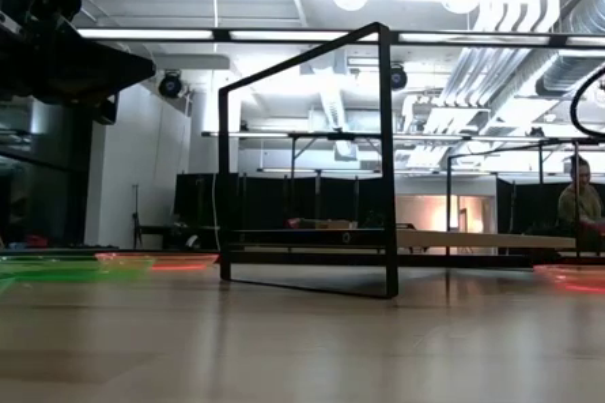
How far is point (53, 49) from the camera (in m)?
0.356
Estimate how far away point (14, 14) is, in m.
0.363
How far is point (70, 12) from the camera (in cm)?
41.8
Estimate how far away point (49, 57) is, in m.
0.353
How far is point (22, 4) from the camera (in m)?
0.370
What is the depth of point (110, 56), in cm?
37.9
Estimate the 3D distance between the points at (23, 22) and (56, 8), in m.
0.046
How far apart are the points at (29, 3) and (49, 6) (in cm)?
2.3
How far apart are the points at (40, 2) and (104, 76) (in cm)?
8.9
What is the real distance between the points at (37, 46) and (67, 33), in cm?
2.7
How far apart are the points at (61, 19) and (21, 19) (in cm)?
3.3
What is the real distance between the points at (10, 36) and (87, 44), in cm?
5.2
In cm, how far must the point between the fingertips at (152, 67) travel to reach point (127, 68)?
2.1
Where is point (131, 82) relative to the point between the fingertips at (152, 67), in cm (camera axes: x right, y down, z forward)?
-2.1, 1.2, 0.3
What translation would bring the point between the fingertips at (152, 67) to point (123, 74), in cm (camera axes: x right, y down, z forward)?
-2.0, 1.0, -1.2
